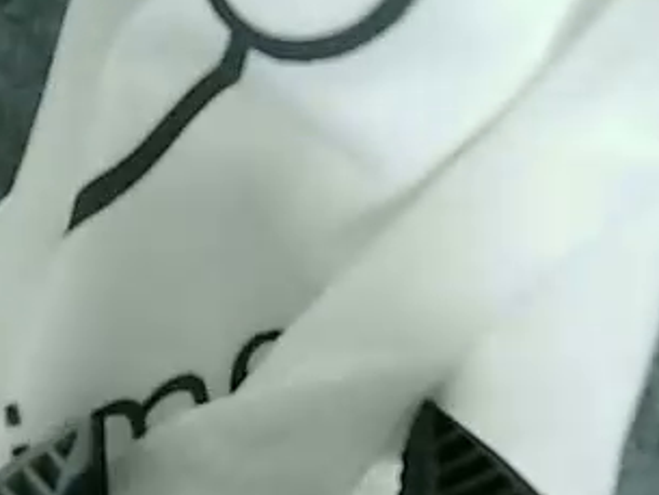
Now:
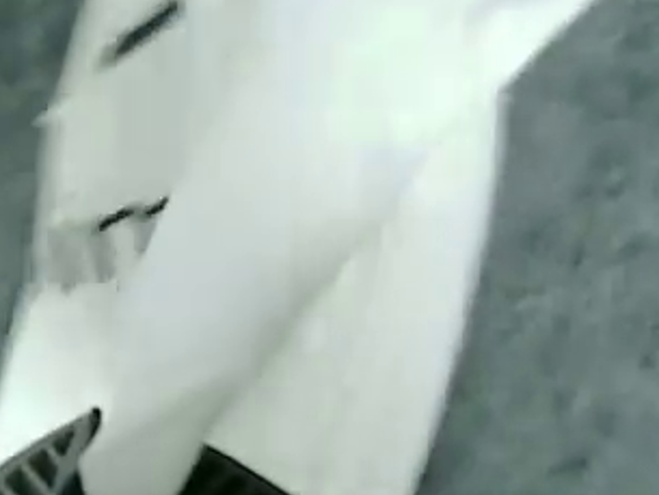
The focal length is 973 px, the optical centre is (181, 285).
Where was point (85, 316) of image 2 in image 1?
hidden
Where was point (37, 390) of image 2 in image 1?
out of view
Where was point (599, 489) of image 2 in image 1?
out of view
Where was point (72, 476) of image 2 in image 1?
on the gripper
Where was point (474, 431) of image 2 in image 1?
out of view
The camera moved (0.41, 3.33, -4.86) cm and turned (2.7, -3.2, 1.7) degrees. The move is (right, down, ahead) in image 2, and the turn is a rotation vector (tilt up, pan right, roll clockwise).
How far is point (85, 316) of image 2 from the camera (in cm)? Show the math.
Match in image 1: hidden, so can't triangulate
Estimated depth ≈ 20.6 cm
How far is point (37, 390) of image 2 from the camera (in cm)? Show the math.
Match in image 1: out of view, so can't triangulate
Estimated depth ≈ 21.2 cm
